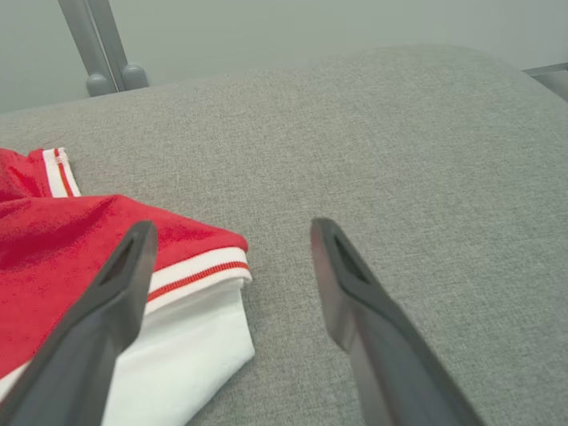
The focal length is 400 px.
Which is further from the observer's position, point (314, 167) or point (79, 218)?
point (314, 167)

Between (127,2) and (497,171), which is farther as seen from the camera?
(127,2)

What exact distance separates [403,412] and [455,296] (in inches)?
6.40

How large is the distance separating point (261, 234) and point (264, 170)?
0.184 ft

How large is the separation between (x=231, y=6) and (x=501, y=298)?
0.569 m

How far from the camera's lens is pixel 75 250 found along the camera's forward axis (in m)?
0.211

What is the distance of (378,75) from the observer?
365 mm

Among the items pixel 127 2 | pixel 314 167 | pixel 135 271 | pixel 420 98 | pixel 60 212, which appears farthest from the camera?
pixel 127 2

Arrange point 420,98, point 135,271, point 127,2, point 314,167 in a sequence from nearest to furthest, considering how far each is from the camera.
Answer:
point 135,271, point 314,167, point 420,98, point 127,2

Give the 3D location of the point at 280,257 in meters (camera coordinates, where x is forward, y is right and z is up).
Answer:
(0.223, -0.002, -0.025)

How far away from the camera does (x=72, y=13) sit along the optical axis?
21.44 inches

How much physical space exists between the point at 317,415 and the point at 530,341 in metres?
0.107

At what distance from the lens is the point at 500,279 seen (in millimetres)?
224

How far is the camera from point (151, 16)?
579 mm

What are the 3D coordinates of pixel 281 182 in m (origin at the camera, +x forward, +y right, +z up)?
(0.263, -0.002, 0.020)

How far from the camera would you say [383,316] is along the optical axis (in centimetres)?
8.2

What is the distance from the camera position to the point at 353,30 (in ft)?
2.334

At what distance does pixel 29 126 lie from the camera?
12.49 inches

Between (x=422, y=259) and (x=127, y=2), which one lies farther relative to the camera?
(x=127, y=2)

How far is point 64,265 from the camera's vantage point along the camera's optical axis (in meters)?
0.207

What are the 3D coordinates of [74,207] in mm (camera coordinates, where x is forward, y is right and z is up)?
(207, -118, 3)

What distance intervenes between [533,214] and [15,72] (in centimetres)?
70.0

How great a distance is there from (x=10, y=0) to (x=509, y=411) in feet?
2.312
